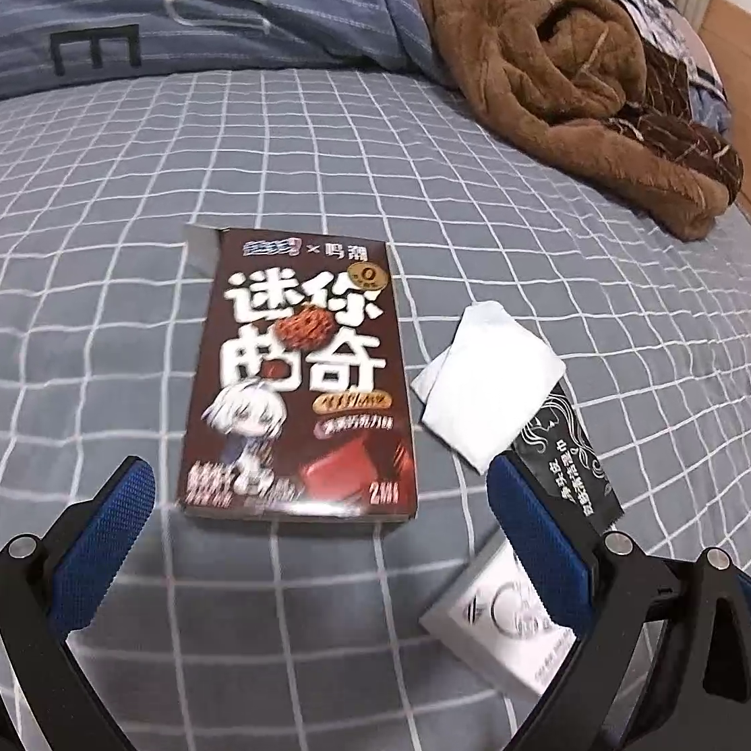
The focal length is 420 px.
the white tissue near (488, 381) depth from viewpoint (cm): 22.2
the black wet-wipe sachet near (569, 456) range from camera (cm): 20.7
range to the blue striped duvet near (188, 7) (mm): 429
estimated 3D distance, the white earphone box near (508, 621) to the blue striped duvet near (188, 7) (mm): 725
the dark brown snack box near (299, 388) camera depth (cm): 16.8
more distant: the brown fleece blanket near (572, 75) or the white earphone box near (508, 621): brown fleece blanket
